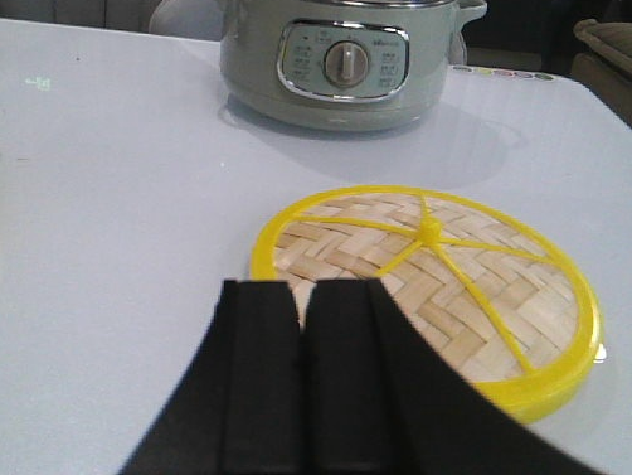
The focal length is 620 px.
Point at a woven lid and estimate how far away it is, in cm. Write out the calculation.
Pixel: (489, 291)
Edge pixels: (285, 210), (594, 355)
Apparent span = √((594 − 285)² + (355 − 210)²) = 341 px
Actual span ≈ 21.2 cm
Distance from the camera = focal length × actual span ÷ apparent span = 620 × 21.2 ÷ 341 = 38.5 cm
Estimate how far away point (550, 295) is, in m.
0.381
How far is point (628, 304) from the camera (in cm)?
42.3
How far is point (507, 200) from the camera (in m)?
0.538
